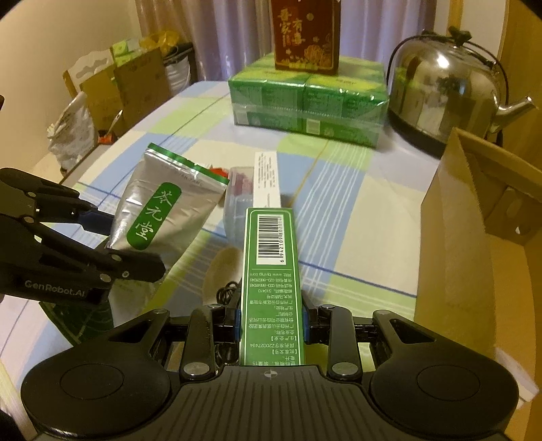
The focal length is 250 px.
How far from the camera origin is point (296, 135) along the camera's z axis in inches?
16.05

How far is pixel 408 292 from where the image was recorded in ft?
0.762

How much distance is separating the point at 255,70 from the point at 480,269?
445mm

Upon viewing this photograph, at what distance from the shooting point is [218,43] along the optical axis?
108.1 centimetres

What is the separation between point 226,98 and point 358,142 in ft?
1.084

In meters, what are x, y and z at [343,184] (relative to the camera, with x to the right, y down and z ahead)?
(0.101, -0.073, 0.331)

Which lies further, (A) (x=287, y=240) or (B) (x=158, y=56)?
(B) (x=158, y=56)

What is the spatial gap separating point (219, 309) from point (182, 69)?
1461 mm

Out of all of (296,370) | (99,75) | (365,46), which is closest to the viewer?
(296,370)

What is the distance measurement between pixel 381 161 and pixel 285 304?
1.094ft

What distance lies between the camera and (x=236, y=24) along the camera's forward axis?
0.970m

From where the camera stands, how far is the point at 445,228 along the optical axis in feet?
0.634

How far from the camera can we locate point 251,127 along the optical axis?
16.95 inches

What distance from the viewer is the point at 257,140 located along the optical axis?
1.322ft

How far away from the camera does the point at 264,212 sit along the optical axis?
0.501 ft

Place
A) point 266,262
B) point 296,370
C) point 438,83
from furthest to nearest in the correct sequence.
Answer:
point 438,83 → point 266,262 → point 296,370

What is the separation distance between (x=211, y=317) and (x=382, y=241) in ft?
0.788

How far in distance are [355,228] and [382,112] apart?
20.0 centimetres

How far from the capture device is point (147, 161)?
0.180 metres

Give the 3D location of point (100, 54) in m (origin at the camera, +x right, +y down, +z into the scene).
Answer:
(-0.912, -0.994, 0.865)

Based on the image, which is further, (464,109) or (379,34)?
(379,34)

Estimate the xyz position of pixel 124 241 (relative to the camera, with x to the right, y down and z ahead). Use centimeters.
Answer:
(-9.6, 0.2, 14.9)

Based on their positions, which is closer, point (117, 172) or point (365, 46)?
point (117, 172)
